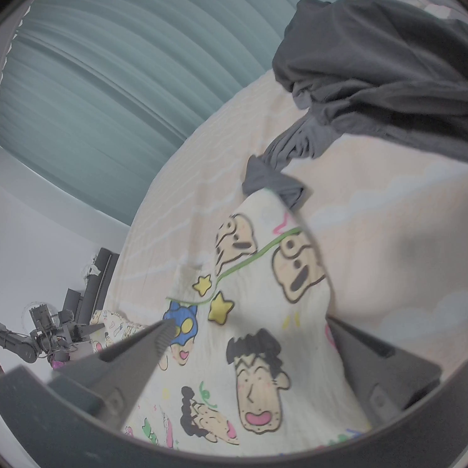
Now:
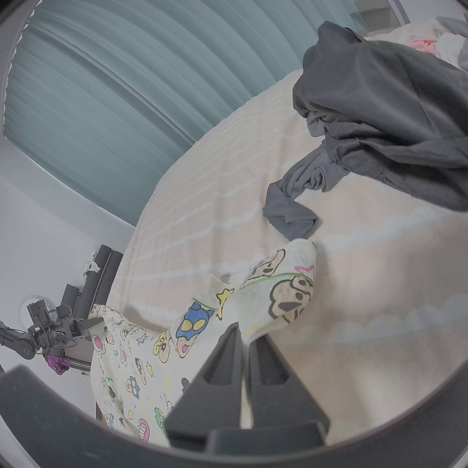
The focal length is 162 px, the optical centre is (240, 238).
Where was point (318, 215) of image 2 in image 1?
[306, 184]
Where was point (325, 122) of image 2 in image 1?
[311, 91]
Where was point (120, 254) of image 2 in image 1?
[118, 255]
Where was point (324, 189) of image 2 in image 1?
[313, 156]
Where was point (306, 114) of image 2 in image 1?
[291, 87]
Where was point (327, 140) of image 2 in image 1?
[313, 106]
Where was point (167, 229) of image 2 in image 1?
[155, 224]
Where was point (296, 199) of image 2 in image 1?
[281, 171]
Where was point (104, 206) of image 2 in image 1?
[102, 208]
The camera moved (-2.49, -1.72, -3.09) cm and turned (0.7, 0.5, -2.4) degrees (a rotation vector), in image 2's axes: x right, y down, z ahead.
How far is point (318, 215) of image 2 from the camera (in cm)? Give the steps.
Same point in image 1: (306, 184)
Lens distortion: too large to triangulate
Depth ≈ 15.8 cm
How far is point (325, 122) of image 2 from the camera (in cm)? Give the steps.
Same point in image 1: (311, 91)
Lens distortion: too large to triangulate
Depth ≈ 19.5 cm
